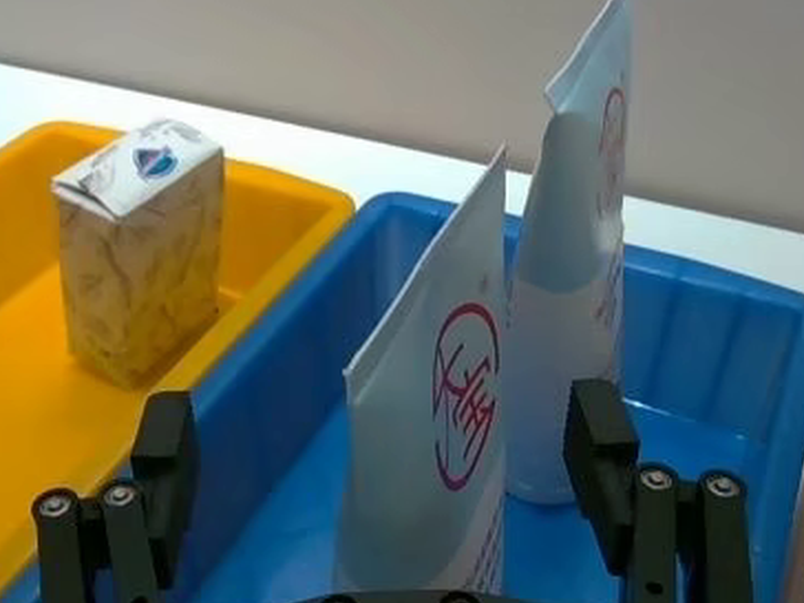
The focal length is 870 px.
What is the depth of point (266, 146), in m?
0.53
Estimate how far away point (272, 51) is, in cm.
52.3
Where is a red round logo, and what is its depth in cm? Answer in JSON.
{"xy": [442, 407], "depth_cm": 16.4}
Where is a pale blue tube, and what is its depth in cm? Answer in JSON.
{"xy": [575, 228], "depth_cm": 22.3}
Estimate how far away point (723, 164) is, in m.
0.44
